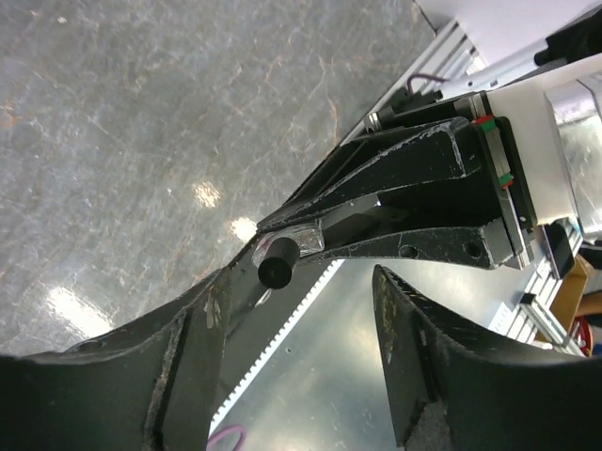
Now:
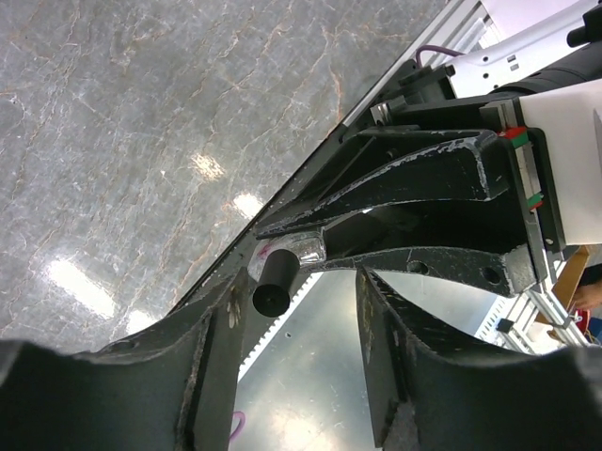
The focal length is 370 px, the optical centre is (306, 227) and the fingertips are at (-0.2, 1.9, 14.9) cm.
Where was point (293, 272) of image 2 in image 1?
[294, 252]
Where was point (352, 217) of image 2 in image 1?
[349, 216]
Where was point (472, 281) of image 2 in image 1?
[457, 259]
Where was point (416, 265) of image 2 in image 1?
[406, 249]
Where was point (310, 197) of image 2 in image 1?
[309, 196]
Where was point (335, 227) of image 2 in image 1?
[333, 226]
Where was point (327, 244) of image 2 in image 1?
[325, 236]
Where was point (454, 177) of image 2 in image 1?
[435, 159]
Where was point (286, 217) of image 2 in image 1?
[287, 212]
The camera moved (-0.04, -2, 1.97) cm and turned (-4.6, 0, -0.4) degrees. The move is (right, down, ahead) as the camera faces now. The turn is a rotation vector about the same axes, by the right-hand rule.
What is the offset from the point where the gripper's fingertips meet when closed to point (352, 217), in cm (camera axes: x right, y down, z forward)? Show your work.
Match in image 1: (349, 216)
Lens distortion: small
Corrected for the turn = (349, 216) rotated by (4.6, 0, 0.4) degrees = (349, 186)
Disparity in y = 186 - 217 = -31 px
Pixels from centre = 186 - 227 = -41 px
Depth = (focal length * move down - pixels from centre * move ahead) / disparity = (370 * (-2) - (-41) * 1.97) / (-31) = (-740 - (-80.77)) / (-31) = -659.23 / (-31) = 21.3 cm
Right of the camera = (x - centre x) * depth / focal length = (352 - 306) * 21.3 / 370 = 2.6 cm
Down from the camera = (y - centre y) * depth / focal length = (217 - 227) * 21.3 / 370 = -0.6 cm
Offset = (right, down, depth) - fingertips = (2.6, -0.6, 21.3) - (-0.2, 1.9, 14.9) = (2.8, -2.5, 6.4) cm
Between the fingers? no
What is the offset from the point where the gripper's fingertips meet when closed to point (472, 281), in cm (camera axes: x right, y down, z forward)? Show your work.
Match in image 1: (457, 259)
Lens distortion: small
Corrected for the turn = (457, 259) rotated by (4.6, 0, 0.4) degrees = (456, 230)
Disparity in y = 230 - 281 = -51 px
Pixels from centre = 230 - 227 = 3 px
Depth = (focal length * move down - pixels from centre * move ahead) / disparity = (370 * (-2) - 3 * 1.97) / (-51) = (-740 - 5.91) / (-51) = -745.91 / (-51) = 14.6 cm
Right of the camera = (x - centre x) * depth / focal length = (472 - 306) * 14.6 / 370 = 6.6 cm
Down from the camera = (y - centre y) * depth / focal length = (281 - 227) * 14.6 / 370 = 2.1 cm
Offset = (right, down, depth) - fingertips = (6.6, 2.1, 14.6) - (-0.2, 1.9, 14.9) = (6.8, 0.2, -0.3) cm
Between the fingers? no
